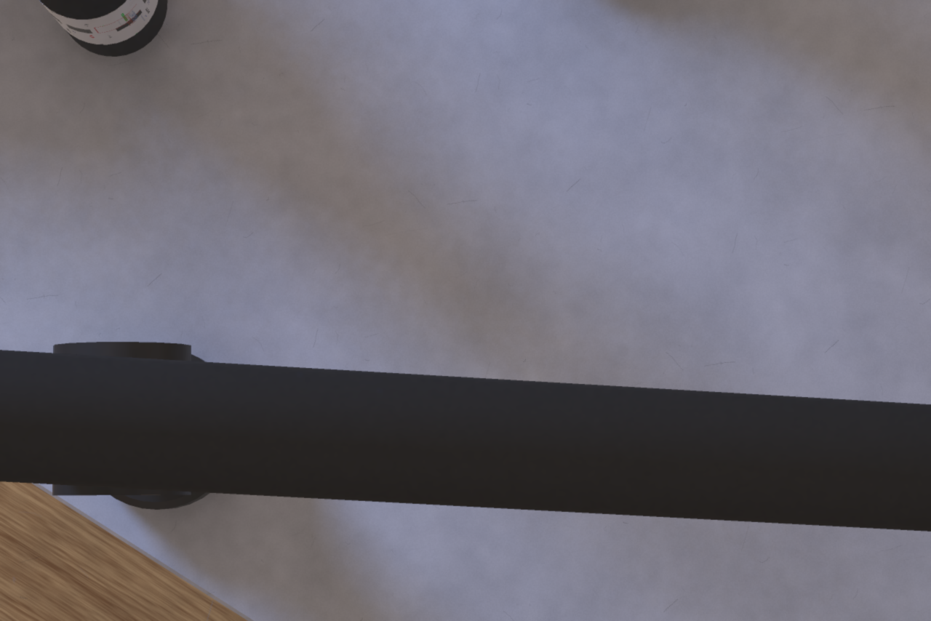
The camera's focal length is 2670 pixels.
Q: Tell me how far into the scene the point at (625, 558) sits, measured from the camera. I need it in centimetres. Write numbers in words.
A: one hundred forty-six centimetres
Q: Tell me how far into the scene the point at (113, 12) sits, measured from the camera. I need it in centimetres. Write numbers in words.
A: one hundred thirty-six centimetres
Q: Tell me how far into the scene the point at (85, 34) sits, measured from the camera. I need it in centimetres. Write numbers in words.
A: one hundred forty-one centimetres
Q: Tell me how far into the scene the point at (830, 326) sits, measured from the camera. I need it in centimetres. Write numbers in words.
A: one hundred forty-seven centimetres
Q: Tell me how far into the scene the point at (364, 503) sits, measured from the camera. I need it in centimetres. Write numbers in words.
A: one hundred forty-six centimetres
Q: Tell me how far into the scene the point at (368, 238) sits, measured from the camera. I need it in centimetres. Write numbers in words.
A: one hundred forty-seven centimetres
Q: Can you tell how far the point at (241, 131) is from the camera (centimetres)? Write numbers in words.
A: one hundred forty-seven centimetres
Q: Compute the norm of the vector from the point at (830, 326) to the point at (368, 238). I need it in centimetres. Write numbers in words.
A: twenty-six centimetres
